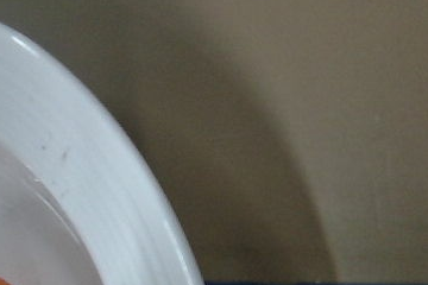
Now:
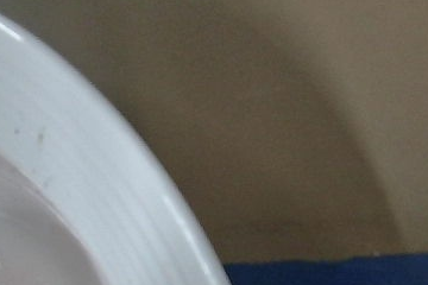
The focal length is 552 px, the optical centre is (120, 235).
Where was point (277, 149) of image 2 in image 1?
[241, 184]
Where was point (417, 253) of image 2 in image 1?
[349, 284]
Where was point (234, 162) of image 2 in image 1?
[204, 192]
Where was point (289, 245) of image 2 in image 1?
[245, 268]
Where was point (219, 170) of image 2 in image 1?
[191, 198]
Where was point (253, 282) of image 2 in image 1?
out of view
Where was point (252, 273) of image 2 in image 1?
out of view
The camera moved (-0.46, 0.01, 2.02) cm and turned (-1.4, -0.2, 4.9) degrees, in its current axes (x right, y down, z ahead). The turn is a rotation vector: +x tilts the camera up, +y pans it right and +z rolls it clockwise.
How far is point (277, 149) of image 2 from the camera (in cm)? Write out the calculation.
Same point in image 1: (241, 184)
Lens distortion: small
Without the rotation = (241, 184) rotated by (1.4, 0.2, -4.9) degrees = (238, 160)
Shift in x = 238 − 277 = -39 px
Pixels from centre = 238 − 120 = 118 px
Depth = (focal length × move right − pixels from centre × move ahead) / shift = (552 × (-0.46) − 118 × 2.02) / (-39) = (-253.92 − 238.36) / (-39) = -492.28 / (-39) = 12.6 cm
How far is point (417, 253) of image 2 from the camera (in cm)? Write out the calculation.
Same point in image 1: (349, 284)
Lens distortion: small
Without the rotation = (349, 284) rotated by (1.4, 0.2, -4.9) degrees = (354, 251)
Shift in x = 354 − 417 = -63 px
Pixels from centre = 354 − 120 = 234 px
Depth = (focal length × move right − pixels from centre × move ahead) / shift = (552 × (-0.46) − 234 × 2.02) / (-63) = (-253.92 − 472.68) / (-63) = -726.6 / (-63) = 11.5 cm
